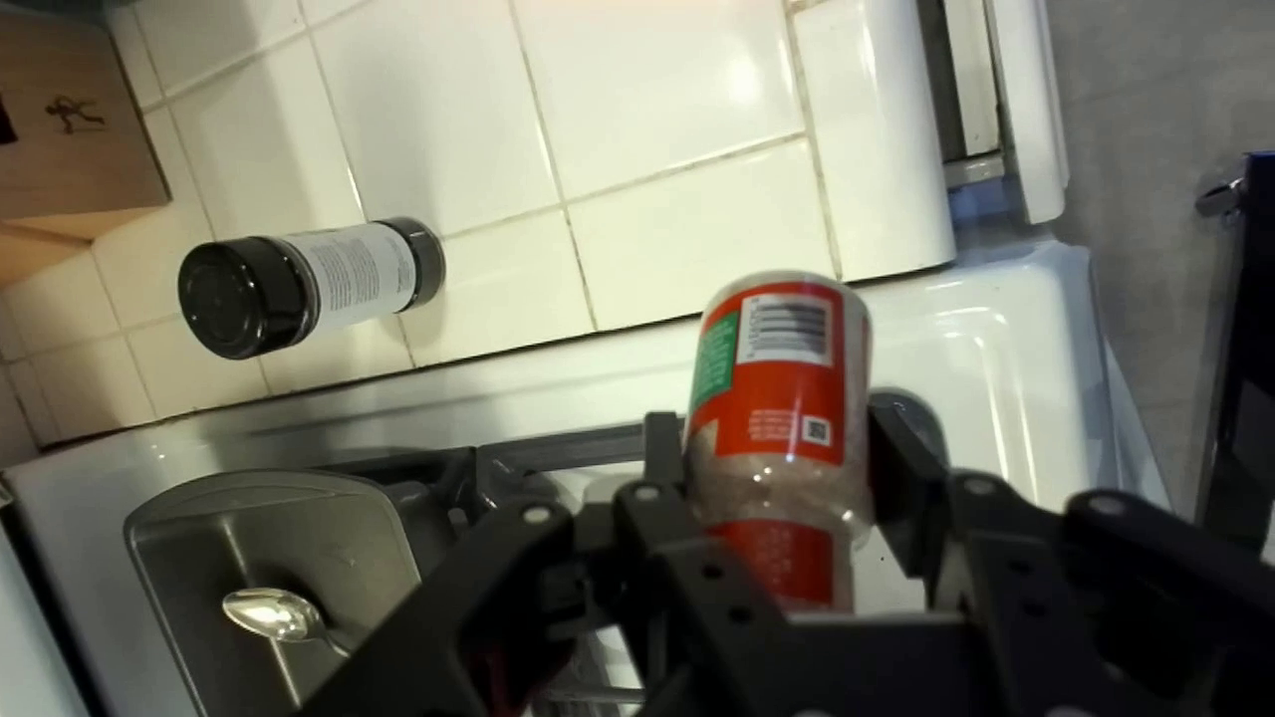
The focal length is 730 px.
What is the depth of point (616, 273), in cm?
32.9
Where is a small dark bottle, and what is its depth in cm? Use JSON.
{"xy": [272, 290], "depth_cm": 27.2}
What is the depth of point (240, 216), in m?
0.407
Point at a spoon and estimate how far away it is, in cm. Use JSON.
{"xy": [267, 610], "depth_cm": 43.5}
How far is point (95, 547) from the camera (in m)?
0.471
